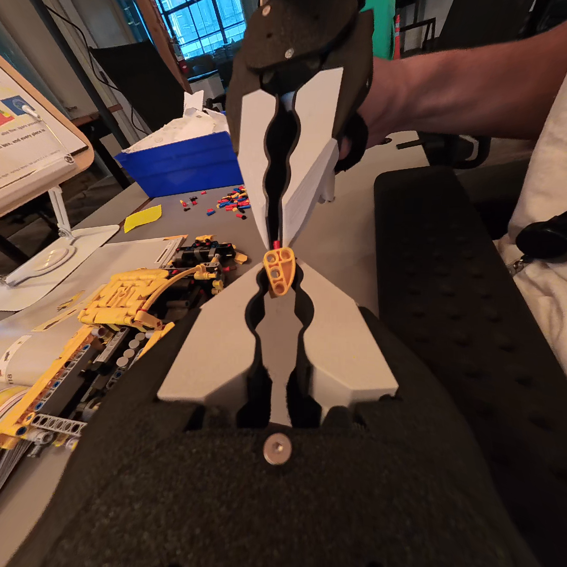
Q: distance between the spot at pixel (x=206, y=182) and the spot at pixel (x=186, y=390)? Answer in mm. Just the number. 530
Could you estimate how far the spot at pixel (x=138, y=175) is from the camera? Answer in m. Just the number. 0.533
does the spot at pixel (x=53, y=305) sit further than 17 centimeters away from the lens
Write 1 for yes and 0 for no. 1
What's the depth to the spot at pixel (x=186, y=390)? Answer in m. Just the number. 0.065
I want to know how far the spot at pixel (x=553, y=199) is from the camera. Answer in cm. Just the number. 17.8
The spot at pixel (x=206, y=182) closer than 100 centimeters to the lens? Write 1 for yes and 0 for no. 1
